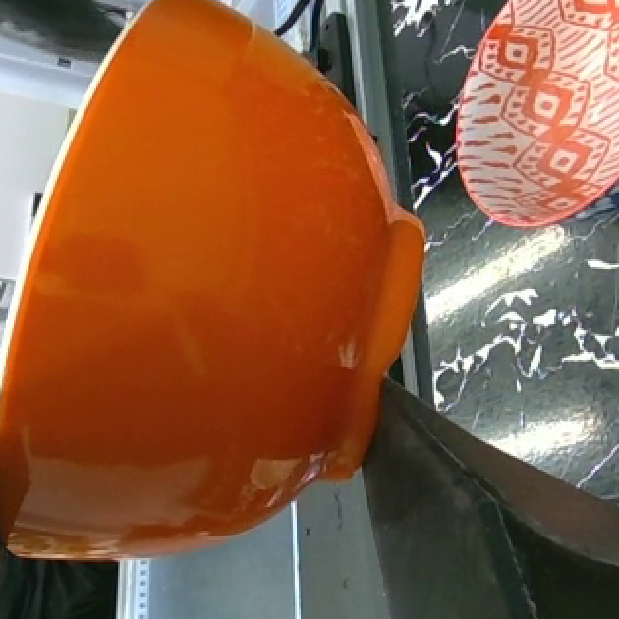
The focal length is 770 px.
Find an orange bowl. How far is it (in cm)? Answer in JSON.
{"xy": [223, 270], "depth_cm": 10.9}
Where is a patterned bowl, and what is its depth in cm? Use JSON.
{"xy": [590, 93], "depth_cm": 34.6}
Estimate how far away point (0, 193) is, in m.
2.548
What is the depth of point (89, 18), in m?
0.130
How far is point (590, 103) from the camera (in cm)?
34.6
